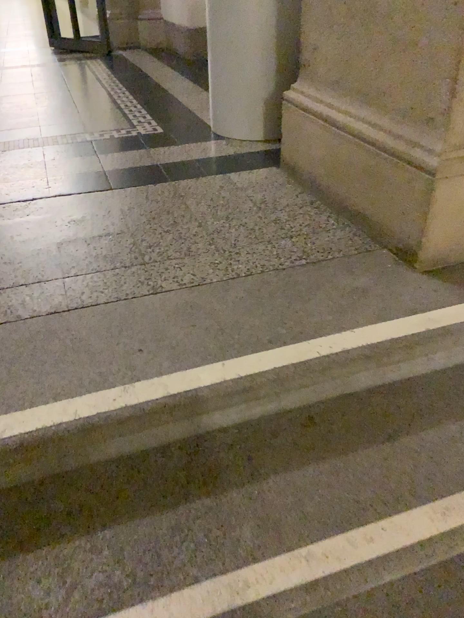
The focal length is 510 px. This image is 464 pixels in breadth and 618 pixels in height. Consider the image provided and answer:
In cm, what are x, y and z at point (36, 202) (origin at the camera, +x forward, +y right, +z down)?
(171, -65, -33)

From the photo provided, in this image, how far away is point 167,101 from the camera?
300 cm

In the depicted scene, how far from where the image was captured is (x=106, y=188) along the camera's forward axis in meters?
1.80

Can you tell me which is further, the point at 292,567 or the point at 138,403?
the point at 138,403

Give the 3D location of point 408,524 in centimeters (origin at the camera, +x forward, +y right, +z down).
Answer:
(86, 30, 37)

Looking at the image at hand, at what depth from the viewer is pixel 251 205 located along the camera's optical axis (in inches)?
64.2

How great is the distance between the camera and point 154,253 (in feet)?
4.51

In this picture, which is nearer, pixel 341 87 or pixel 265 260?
pixel 265 260

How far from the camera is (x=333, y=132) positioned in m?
1.48

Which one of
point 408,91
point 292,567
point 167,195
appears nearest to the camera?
point 292,567

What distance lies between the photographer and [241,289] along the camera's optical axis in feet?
3.96

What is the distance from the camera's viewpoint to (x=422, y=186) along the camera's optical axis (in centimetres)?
115

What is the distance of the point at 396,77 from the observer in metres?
1.22

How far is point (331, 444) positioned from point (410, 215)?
57 cm

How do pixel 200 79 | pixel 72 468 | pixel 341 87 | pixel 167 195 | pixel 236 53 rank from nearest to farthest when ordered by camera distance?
1. pixel 72 468
2. pixel 341 87
3. pixel 167 195
4. pixel 236 53
5. pixel 200 79

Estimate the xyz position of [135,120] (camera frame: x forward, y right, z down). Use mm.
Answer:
(2627, -489, -930)

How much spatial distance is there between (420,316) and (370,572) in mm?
517

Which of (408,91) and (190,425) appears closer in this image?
(190,425)

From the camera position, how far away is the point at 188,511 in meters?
0.89

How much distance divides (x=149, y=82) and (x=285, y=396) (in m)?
3.17

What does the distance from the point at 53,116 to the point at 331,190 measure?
1862mm

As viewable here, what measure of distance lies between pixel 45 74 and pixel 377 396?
12.2ft

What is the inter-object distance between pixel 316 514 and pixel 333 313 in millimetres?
419
